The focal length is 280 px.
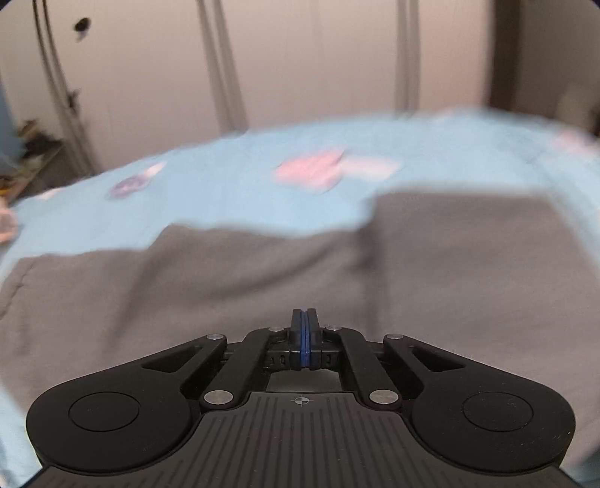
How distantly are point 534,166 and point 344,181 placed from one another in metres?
0.34

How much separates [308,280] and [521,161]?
42.8 centimetres

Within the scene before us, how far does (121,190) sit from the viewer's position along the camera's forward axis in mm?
427

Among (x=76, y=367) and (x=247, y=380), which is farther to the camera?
(x=76, y=367)

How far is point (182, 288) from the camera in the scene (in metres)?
0.21

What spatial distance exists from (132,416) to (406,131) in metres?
0.52

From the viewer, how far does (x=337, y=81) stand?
1.15 meters

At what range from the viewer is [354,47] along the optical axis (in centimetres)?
102.5

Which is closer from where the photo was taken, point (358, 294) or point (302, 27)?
point (358, 294)

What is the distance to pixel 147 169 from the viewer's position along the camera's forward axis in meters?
0.47

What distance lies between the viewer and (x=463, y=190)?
20.4cm

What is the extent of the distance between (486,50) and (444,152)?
1383mm

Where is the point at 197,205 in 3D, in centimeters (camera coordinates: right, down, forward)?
(-13.6, -5.5, 35.0)

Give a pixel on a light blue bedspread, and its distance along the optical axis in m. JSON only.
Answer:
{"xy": [244, 176], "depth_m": 0.381}

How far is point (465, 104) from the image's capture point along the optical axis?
124.9 centimetres

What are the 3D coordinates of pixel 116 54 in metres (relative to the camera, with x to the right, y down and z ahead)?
(-0.832, -0.873, 0.836)

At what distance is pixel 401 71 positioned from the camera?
3.664 feet

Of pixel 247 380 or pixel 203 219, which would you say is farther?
pixel 203 219
